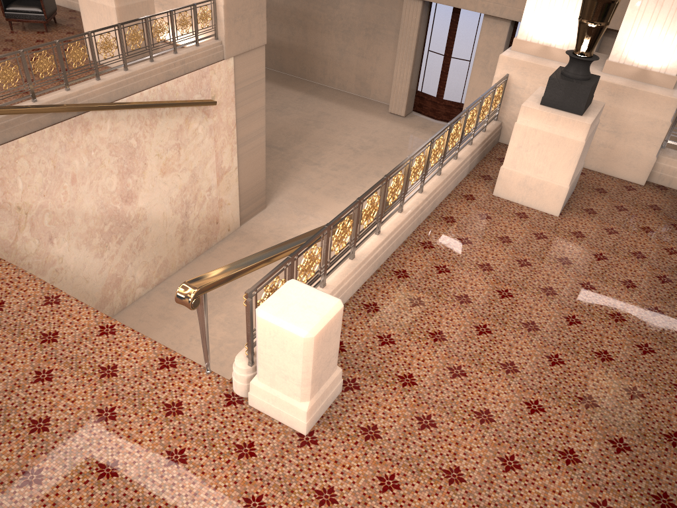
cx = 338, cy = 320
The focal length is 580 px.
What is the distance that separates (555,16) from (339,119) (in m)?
8.74

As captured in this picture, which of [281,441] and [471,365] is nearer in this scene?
[281,441]

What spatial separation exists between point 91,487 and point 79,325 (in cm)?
138

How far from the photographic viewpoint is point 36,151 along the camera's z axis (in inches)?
254

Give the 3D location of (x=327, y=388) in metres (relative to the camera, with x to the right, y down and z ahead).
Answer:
(-0.07, 0.42, 3.66)

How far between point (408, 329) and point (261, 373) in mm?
1367

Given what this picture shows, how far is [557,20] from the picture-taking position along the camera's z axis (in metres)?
6.37

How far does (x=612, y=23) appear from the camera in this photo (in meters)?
11.5

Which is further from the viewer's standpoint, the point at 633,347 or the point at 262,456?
the point at 633,347

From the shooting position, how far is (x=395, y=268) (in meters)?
5.00

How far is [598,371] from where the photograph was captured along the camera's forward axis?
4.26m

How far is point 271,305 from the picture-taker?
3.27 m

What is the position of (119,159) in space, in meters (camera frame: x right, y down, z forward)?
(-2.83, -2.09, 7.54)

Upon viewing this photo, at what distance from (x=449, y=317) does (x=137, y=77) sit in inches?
209

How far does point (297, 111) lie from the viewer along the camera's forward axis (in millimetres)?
14753

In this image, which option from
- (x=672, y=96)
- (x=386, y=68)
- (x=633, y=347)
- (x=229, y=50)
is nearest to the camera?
(x=633, y=347)

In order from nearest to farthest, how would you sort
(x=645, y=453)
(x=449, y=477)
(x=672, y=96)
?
(x=449, y=477), (x=645, y=453), (x=672, y=96)

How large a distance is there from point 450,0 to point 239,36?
637 cm

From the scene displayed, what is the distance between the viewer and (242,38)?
8677mm

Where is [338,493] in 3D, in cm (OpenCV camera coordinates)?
(0, 99, 334)

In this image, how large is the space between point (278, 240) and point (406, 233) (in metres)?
5.42

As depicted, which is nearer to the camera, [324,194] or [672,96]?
[672,96]

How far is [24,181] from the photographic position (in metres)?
6.47
